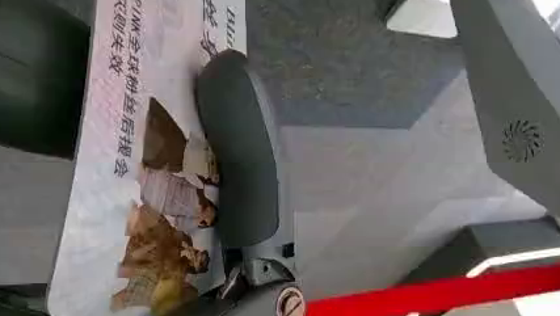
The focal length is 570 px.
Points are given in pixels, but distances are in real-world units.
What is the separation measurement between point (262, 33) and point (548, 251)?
2.546 meters

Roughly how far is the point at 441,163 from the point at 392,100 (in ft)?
2.057

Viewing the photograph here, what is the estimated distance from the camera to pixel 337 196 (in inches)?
89.73

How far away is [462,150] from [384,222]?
52.3 cm

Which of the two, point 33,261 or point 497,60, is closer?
point 497,60

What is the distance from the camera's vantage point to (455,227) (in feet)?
10.100

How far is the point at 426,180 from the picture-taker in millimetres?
2461

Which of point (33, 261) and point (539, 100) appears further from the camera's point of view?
point (33, 261)

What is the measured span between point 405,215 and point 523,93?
1.520 meters

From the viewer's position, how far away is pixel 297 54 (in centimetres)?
153.8

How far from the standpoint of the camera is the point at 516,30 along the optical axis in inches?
51.33

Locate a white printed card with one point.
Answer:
[155, 113]

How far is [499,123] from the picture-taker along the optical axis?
1290 millimetres

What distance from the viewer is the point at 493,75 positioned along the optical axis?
129.6cm

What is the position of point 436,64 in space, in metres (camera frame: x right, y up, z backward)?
(0.477, 0.283, -1.801)

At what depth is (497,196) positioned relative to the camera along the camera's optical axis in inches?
114.53

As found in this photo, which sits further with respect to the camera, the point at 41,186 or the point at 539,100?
the point at 41,186

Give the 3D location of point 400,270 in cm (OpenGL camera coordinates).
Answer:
(71.0, -67.2, -334.7)
